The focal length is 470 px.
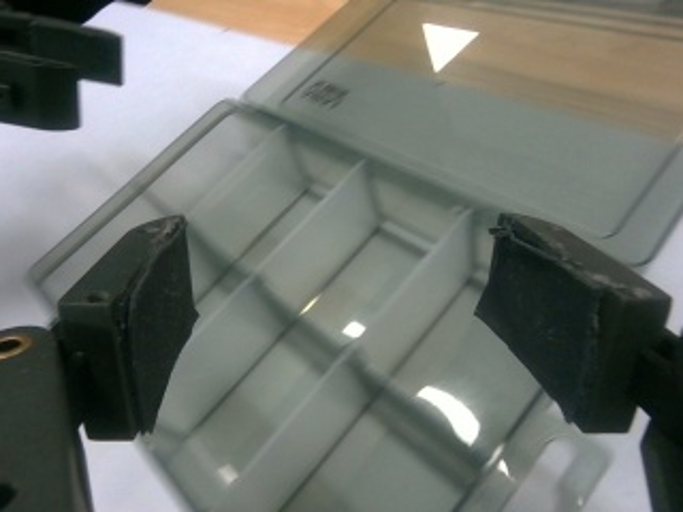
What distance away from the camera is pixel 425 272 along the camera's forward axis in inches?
6.18

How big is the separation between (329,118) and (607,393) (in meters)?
0.230

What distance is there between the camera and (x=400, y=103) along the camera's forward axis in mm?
263

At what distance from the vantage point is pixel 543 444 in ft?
0.456

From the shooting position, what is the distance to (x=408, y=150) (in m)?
0.241

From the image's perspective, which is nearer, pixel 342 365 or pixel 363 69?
pixel 342 365

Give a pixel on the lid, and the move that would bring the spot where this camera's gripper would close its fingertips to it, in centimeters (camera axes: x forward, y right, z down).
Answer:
[538, 118], offset (11.8, 9.5, -7.3)

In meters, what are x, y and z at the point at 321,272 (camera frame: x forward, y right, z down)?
(0.198, -0.009, 0.007)

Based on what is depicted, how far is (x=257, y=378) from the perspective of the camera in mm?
191

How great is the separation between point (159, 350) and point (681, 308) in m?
0.172

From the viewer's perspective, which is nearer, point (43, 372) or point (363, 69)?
point (43, 372)

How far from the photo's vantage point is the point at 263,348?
7.63 inches

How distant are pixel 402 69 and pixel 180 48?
0.190 m

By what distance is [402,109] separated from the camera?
0.850ft

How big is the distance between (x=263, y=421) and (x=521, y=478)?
93 millimetres

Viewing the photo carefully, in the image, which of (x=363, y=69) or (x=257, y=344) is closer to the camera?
(x=257, y=344)

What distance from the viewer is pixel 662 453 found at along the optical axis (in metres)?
0.064

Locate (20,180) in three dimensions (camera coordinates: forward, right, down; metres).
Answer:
(0.327, -0.240, -0.057)
